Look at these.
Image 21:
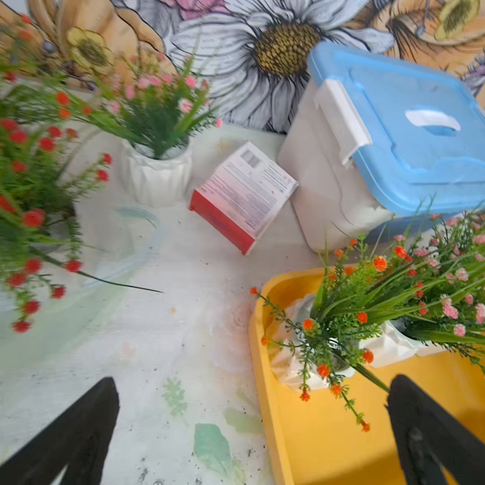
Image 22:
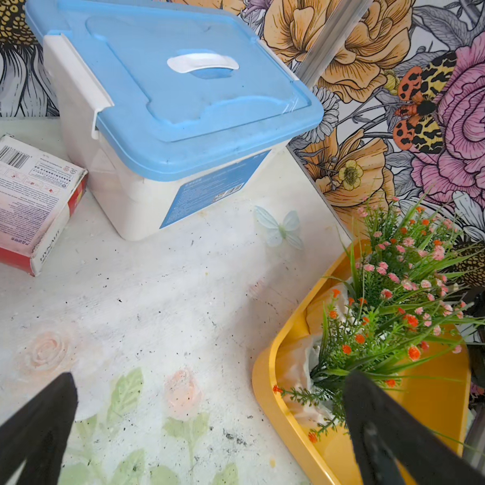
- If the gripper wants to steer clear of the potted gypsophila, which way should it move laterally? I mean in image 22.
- Left
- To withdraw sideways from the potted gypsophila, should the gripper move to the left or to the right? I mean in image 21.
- Left
